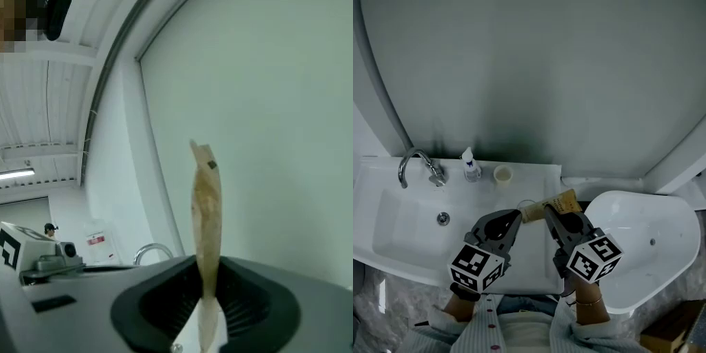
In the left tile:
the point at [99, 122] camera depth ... 64.7 in
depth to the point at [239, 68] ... 17.9 in
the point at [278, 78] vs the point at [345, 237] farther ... The point at [278, 78]
